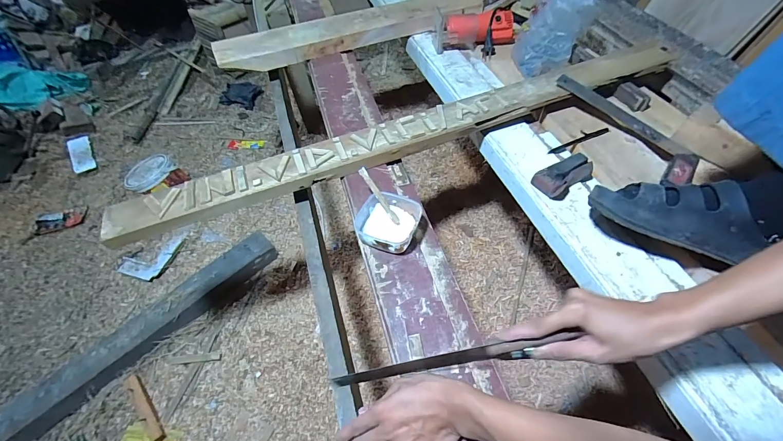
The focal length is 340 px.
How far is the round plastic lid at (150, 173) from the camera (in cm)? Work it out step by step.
Endpoints: (125, 188), (171, 158)
Real size ≈ 20.8 cm
Size in pixels = √((171 - 125)² + (188 - 158)²) = 55 px
Distance from the camera = focal length · real size / size in pixels = 340 · 20.8 / 55 = 128.6 cm
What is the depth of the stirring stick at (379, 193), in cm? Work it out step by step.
Endpoints: (360, 168), (399, 225)
Real size ≈ 11.4 cm
Size in pixels = √((399 - 360)² + (225 - 168)²) = 69 px
Distance from the camera = focal length · real size / size in pixels = 340 · 11.4 / 69 = 56.2 cm
